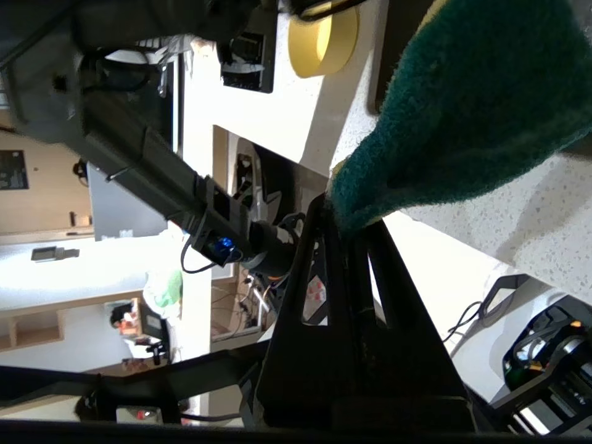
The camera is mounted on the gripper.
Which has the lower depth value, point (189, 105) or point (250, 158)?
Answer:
Point (189, 105) is nearer the lens.
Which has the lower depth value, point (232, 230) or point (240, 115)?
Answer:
Point (232, 230) is nearer the lens.
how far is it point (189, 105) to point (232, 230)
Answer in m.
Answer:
About 0.91m apart.
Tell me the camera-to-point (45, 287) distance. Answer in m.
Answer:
Around 3.03m.
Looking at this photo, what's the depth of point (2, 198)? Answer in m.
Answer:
Close to 2.97m.
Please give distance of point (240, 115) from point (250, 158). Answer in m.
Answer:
1.74m
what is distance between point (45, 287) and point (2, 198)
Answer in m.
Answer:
approx 0.73m
